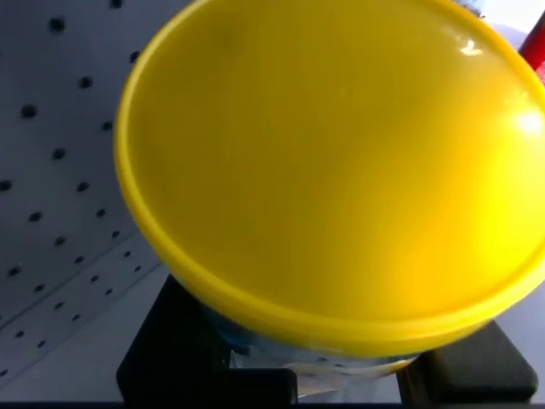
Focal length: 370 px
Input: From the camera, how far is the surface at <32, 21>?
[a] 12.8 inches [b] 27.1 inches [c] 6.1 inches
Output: [c] 6.1 inches
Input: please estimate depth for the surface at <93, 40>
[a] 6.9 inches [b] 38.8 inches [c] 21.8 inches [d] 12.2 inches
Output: [a] 6.9 inches
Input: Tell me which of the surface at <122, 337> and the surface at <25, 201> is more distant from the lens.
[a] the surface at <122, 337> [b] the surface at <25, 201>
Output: [a] the surface at <122, 337>
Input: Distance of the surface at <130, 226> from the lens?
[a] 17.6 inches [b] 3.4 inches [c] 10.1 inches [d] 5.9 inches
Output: [c] 10.1 inches
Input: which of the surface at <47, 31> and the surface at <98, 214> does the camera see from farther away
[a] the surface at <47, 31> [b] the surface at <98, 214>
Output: [b] the surface at <98, 214>
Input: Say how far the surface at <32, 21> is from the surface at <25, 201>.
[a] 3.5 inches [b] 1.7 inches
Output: [a] 3.5 inches
